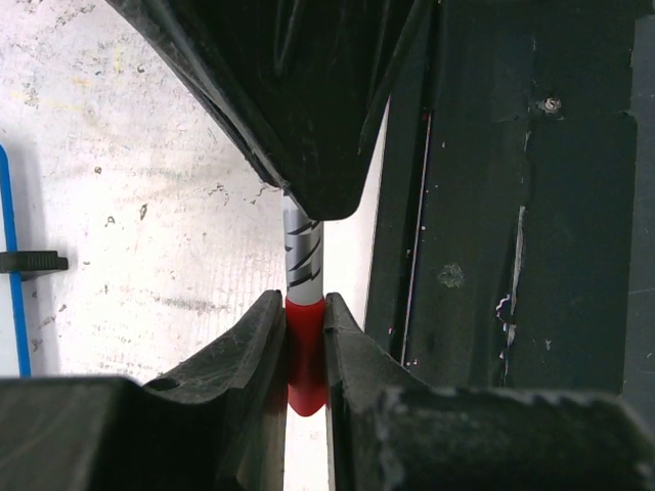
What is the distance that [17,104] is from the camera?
1.024 ft

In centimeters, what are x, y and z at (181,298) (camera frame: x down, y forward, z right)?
(3.5, 29.0, -9.6)

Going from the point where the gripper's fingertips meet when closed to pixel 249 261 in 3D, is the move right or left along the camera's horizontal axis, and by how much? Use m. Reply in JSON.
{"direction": "left", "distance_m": 0.044}

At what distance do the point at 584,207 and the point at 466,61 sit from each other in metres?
0.12

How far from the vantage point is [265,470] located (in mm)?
89

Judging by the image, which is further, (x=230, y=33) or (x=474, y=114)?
(x=474, y=114)

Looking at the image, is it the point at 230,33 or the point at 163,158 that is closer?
the point at 230,33

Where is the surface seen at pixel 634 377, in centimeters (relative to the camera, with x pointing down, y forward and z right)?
(8.2, 27.4, 19.0)

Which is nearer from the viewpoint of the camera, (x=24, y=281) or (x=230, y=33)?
(x=230, y=33)

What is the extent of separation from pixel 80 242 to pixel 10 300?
0.05 metres

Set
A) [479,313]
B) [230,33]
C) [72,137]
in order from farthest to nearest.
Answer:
[72,137], [479,313], [230,33]

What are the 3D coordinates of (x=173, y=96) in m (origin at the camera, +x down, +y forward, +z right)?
(-0.104, 0.308, -0.108)

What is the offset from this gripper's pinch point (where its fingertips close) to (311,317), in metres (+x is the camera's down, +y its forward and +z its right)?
(0.001, -0.029, 0.003)

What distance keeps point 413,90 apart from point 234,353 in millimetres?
263

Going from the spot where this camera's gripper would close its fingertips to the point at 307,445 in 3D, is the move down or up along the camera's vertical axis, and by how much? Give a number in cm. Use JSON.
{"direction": "down", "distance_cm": 10.7}

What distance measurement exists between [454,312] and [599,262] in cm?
9.8

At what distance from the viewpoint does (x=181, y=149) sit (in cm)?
30.3

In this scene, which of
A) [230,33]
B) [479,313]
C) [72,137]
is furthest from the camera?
[72,137]

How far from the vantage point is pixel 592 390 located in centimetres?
27.4

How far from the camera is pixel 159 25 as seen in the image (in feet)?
0.25

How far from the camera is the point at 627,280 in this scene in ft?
0.92

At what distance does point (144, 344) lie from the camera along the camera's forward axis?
287 millimetres

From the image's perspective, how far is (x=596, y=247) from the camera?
0.28m

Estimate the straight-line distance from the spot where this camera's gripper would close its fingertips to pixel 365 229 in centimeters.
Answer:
15.1

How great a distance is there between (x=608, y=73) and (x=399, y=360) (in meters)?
0.24

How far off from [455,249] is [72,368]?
0.27 meters

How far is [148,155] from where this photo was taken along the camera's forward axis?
11.95 inches
